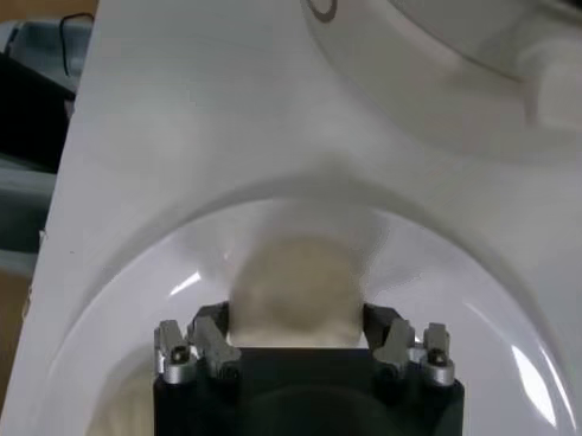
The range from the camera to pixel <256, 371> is 6 inches.
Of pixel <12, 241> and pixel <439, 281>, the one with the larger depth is pixel <12, 241>.
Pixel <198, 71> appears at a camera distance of 11 inches.
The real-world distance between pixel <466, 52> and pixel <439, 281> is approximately 5 inches.
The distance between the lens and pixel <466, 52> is 7 inches.
